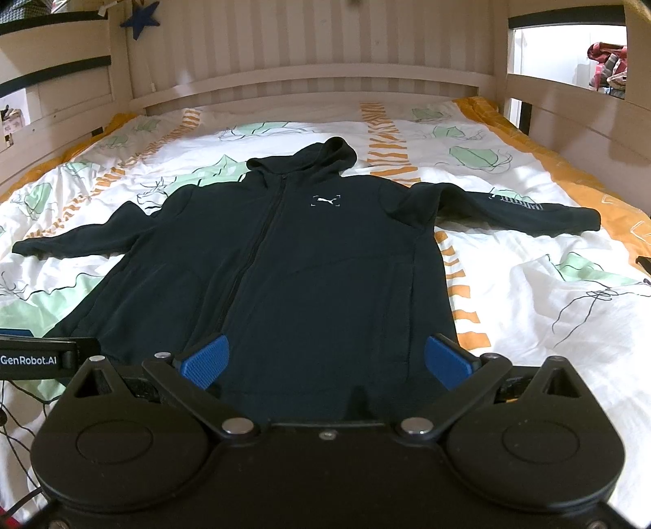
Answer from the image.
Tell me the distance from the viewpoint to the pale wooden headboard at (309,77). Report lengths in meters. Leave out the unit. 1.110
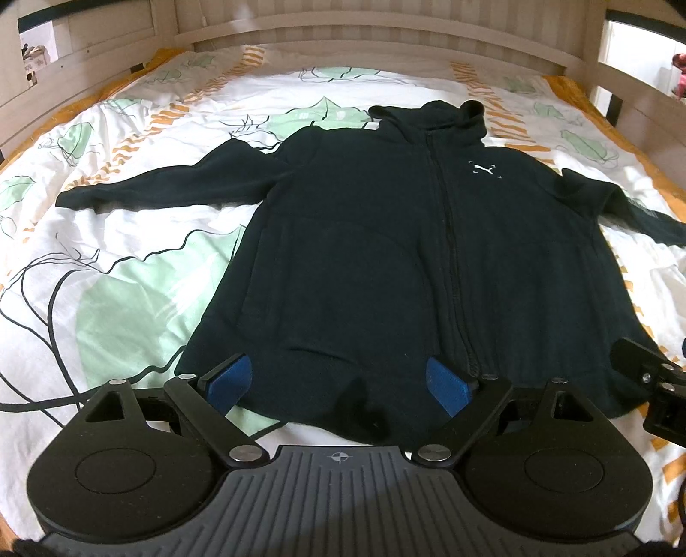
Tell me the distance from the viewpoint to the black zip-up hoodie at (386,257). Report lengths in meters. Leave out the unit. 0.307
